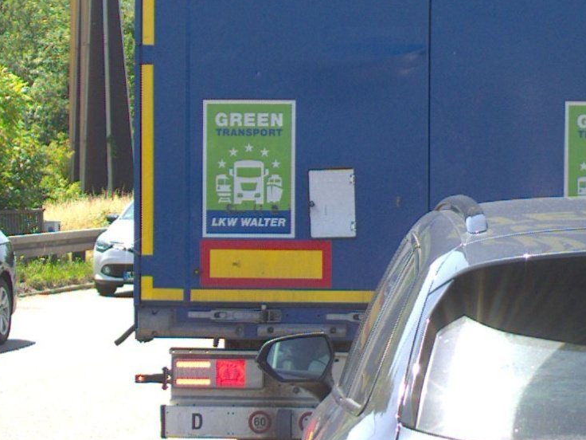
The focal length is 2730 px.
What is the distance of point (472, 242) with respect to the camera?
5.41 meters

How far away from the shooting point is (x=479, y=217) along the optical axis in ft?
19.3

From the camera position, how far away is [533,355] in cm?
465

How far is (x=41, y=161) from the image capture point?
45.9 m

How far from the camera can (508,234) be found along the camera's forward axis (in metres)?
5.54

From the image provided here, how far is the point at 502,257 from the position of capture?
4.99m

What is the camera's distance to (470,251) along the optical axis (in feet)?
17.7

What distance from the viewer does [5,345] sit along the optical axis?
984 inches

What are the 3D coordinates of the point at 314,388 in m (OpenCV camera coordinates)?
(0.06, 0.44, 7.18)

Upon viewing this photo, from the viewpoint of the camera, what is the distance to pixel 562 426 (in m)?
4.41
